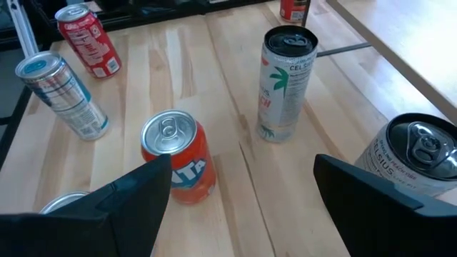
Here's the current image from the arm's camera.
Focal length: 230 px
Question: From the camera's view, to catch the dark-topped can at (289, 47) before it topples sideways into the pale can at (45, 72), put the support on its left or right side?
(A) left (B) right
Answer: (A)

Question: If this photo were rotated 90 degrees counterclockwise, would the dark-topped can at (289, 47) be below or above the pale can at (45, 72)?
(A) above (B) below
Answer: (A)

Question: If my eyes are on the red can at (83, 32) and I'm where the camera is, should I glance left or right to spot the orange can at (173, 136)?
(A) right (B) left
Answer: (A)

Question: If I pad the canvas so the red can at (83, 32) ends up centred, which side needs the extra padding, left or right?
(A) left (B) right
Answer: (A)

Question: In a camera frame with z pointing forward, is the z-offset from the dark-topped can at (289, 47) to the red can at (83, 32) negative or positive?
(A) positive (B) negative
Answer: (A)

